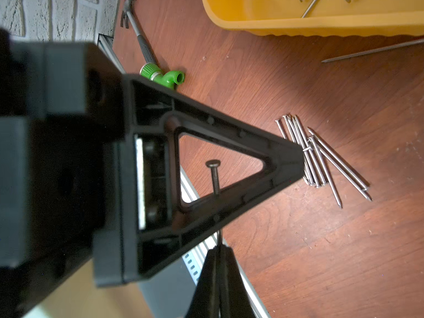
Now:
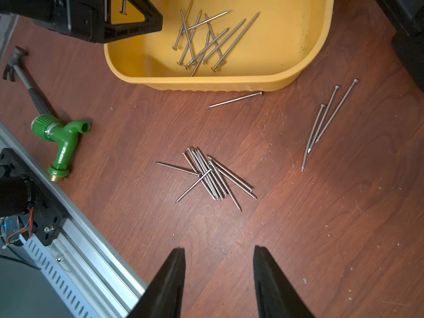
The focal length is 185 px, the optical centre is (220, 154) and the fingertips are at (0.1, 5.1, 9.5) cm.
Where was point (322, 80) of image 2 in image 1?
out of view
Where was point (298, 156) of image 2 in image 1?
out of view
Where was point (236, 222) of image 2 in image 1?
[330, 217]
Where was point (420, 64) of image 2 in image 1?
out of view
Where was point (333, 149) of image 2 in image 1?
out of view
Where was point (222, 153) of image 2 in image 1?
[330, 129]
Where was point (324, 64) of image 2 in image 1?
out of view
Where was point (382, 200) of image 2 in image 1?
out of view
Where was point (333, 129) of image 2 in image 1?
out of view
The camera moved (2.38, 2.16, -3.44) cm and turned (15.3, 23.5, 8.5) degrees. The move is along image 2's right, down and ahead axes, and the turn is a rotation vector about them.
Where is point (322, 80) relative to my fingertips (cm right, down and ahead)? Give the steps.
Same point in image 1: out of view, so can't triangulate
Depth by eye: about 21.2 cm
Right of the camera: about 11.7 cm
Down from the camera: about -7.9 cm
From the fingertips = (right, down, depth) - fingertips = (11.7, -7.9, 21.2) - (0.1, 5.1, 9.5) = (11.6, -13.0, 11.7) cm
If I closed now, would that point be between the fingertips? no
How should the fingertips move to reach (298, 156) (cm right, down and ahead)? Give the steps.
Same point in image 1: out of view, so can't triangulate
Depth by eye: about 21.8 cm
Right of the camera = (x - centre x) * depth / focal length = (298 - 220) * 21.8 / 185 = 9.2 cm
Down from the camera = (y - centre y) * depth / focal length = (156 - 154) * 21.8 / 185 = 0.2 cm
From the fingertips = (right, down, depth) - fingertips = (9.2, 0.2, 21.8) - (0.1, 5.1, 9.5) = (9.1, -4.9, 12.3) cm
If I closed now, would that point be between the fingertips? no
